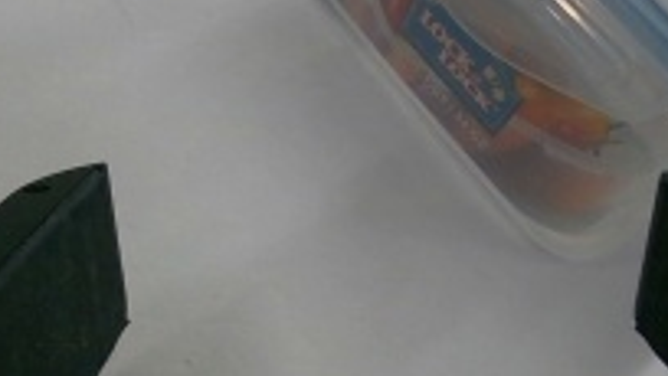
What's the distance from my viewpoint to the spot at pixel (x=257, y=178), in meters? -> 0.162 meters.
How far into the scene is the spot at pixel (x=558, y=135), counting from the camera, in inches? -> 6.0 inches.
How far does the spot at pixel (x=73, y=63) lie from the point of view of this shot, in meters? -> 0.163 meters.
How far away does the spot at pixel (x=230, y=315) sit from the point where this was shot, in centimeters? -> 14.4 centimeters.
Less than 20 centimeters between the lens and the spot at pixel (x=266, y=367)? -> Yes.
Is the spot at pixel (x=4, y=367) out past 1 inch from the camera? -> Yes.
